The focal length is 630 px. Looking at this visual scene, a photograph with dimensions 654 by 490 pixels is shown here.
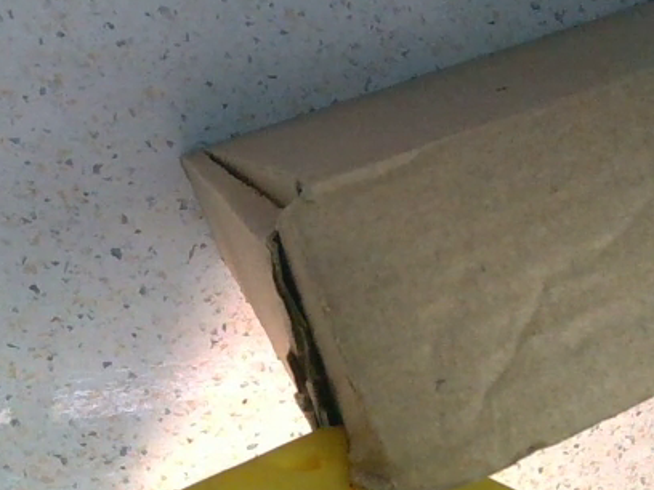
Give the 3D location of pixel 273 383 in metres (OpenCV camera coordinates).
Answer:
(-0.020, 0.053, 0.241)

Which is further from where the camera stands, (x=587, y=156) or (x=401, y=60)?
(x=401, y=60)

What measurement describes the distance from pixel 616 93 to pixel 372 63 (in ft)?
0.428

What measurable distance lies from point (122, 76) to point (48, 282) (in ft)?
0.234

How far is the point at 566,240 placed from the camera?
0.088m

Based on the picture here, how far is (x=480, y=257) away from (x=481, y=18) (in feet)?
0.562

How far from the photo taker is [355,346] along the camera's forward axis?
0.257ft

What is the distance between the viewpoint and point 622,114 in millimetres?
98

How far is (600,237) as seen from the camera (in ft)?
0.291

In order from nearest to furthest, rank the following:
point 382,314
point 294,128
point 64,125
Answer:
point 382,314 < point 294,128 < point 64,125

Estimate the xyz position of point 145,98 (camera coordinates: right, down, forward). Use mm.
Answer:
(-58, -47, 200)

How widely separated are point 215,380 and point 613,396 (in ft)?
0.569

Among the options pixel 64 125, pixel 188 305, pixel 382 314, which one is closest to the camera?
pixel 382 314

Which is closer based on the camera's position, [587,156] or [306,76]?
[587,156]

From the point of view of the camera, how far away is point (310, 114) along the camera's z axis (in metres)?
0.204

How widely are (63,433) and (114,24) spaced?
13.9 cm

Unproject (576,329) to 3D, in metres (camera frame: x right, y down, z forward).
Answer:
(0.034, 0.011, 0.084)

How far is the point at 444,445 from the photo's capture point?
7.5cm

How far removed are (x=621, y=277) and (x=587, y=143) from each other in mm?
22

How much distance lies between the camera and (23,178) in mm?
195

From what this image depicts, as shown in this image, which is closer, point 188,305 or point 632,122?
point 632,122

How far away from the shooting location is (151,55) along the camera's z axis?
7.78 inches

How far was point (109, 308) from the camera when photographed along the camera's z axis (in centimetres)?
21.4
